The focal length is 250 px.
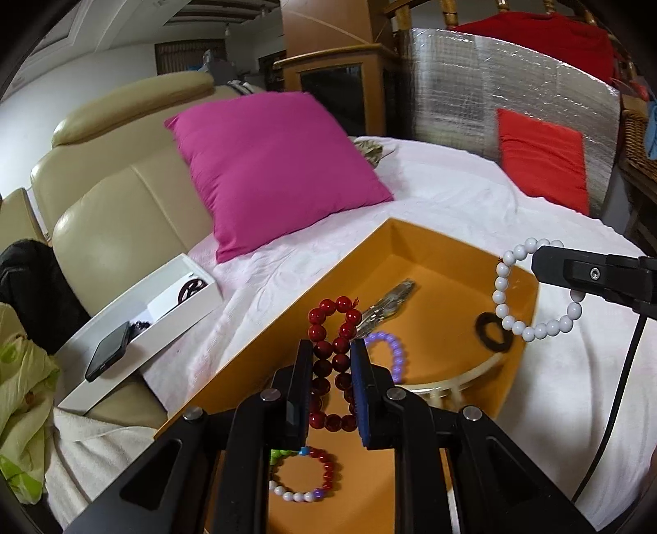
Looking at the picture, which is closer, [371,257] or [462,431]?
[462,431]

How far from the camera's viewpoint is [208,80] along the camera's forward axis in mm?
524

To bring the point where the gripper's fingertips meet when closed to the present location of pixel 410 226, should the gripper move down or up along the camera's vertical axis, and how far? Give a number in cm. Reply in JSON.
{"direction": "up", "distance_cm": 10.2}

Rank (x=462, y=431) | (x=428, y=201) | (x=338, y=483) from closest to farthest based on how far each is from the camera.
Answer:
1. (x=462, y=431)
2. (x=338, y=483)
3. (x=428, y=201)

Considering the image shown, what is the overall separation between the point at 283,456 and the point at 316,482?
38mm

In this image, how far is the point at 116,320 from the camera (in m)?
0.31

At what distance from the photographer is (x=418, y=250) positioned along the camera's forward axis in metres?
0.31

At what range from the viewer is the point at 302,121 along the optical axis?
443 millimetres

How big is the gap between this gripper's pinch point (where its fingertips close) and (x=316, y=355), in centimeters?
1.0

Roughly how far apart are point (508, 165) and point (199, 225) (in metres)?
0.96

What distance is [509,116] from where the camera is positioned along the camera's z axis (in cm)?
63.0

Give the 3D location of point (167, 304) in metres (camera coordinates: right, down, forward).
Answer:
(-0.256, 0.036, 0.343)

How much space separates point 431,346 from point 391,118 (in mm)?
975

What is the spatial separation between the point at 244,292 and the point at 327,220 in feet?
0.76

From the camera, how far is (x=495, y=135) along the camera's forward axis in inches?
29.51

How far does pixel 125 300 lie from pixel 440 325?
0.47 metres

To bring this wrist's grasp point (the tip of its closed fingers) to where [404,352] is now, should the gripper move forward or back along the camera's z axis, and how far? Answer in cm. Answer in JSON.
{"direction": "forward", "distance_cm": 10.7}

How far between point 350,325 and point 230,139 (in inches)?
16.38

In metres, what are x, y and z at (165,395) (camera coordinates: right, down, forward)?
(-0.221, 0.154, 0.264)

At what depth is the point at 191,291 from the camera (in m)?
0.33

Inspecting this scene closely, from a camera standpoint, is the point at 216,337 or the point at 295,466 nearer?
the point at 295,466

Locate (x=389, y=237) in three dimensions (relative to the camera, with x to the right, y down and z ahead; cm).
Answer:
(8.0, -5.8, 32.1)

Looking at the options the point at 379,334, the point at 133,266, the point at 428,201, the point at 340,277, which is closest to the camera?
the point at 379,334

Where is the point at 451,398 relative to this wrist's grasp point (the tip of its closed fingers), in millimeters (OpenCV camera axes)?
(106, 65, 50)

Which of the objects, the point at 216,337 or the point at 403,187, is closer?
the point at 216,337

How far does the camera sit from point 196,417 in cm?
6.2

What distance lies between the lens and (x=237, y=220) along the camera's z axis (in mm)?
388
